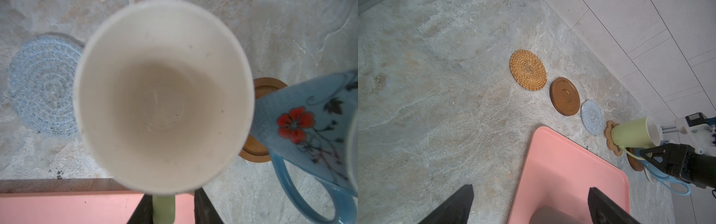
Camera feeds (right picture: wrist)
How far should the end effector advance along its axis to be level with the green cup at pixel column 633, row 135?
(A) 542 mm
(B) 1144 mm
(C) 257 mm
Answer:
C
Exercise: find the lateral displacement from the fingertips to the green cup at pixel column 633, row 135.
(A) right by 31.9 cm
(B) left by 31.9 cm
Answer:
A
